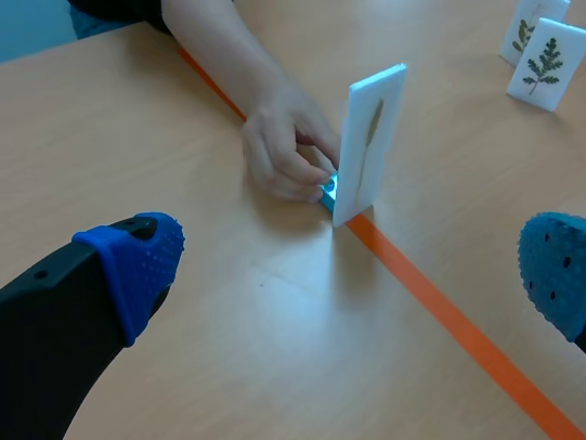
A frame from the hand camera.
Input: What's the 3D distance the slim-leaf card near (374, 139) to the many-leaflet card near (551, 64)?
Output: The slim-leaf card near (374, 139) and the many-leaflet card near (551, 64) sit about 10.6 inches from each other.
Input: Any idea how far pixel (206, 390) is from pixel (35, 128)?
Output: The distance of pixel (206, 390) from pixel (35, 128) is about 13.0 inches.
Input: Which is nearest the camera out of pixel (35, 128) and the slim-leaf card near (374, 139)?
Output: In the depth comparison of pixel (35, 128) and the slim-leaf card near (374, 139), the closer one is the slim-leaf card near (374, 139).
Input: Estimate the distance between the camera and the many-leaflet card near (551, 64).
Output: Looking through the camera, the many-leaflet card near (551, 64) is about 17.1 inches away.
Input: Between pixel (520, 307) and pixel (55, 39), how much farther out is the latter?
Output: Pixel (55, 39) is more remote from the camera than pixel (520, 307) by 20.8 inches.
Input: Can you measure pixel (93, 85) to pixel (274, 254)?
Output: The vector from pixel (93, 85) to pixel (274, 254) has a length of 12.0 inches.
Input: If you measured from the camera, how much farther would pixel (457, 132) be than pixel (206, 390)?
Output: The depth gap between pixel (206, 390) and the farther pixel (457, 132) is 5.6 inches.
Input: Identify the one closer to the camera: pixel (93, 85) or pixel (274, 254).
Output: Between pixel (93, 85) and pixel (274, 254), the lens is nearest to pixel (274, 254).
